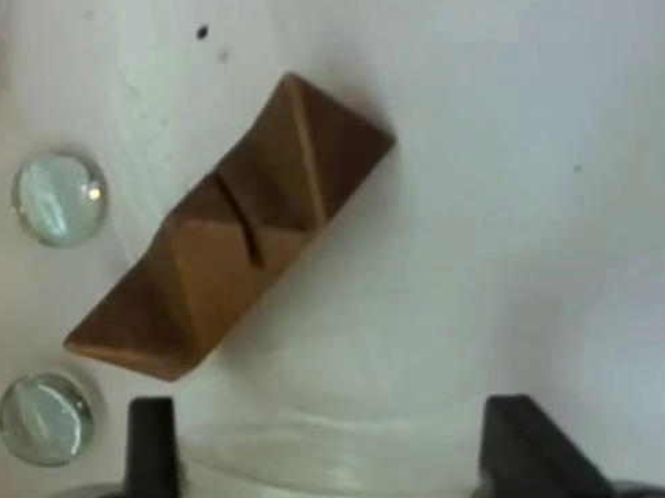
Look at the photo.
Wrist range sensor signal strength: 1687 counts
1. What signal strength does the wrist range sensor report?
1687 counts
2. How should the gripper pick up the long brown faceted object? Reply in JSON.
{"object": "long brown faceted object", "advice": "Line the fingers up across its narrow width, close them gently near the middle, and check that it does not slip on the sloped faces before lifting."}
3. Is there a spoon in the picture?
No, there is no spoon in view.
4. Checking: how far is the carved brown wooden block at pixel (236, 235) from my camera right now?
16.6 cm
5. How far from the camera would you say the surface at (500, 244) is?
18.0 cm
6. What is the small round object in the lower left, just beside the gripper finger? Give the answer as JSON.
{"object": "clear, rounded bead that looks like glass"}
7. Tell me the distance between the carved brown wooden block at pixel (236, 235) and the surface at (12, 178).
5.1 cm
